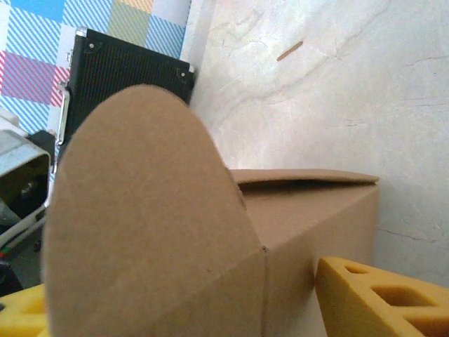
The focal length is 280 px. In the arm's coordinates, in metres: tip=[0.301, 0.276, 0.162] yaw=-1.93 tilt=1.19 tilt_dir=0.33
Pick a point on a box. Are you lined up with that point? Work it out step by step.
Box: at (309, 218)
Going straight down, the gripper lands at: (432, 268)
Gap right in the image ≈ 0.015 m (as if seen from straight overhead; perspective puts the point's pixel left of the landing spot)
Gap up in the image ≈ 0.019 m
Image right, in the arm's axes = (cos(yaw), sin(yaw)) = (cos(-1.93), sin(-1.93)) = (-0.352, -0.936)
Image up, in the arm's axes = (-sin(yaw), cos(yaw)) = (0.936, -0.352)
Move = gap right * image right + gap up * image up = 0.015 * (-0.352, -0.936) + 0.019 * (0.936, -0.352) = (0.013, -0.021) m
Target = tip + move = (0.301, 0.276) + (0.013, -0.021) = (0.314, 0.255) m
Length of the move = sqrt(0.013^2 + (-0.021)^2) = 0.025 m
Lined up (within 0.02 m)? 0.025 >= 0.02, so no
